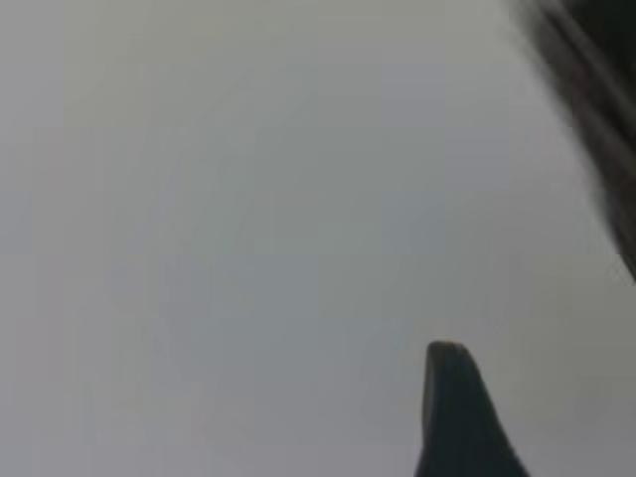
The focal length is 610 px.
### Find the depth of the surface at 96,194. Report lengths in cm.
About 36.4 cm from the camera.

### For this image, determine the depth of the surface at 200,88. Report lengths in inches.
It's 14.3 in away.

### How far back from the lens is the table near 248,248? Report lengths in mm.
Close to 365 mm.

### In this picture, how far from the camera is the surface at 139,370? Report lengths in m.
I'd say 0.367 m.

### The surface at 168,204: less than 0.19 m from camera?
no

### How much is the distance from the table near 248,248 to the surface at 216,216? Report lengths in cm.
roughly 2.8 cm

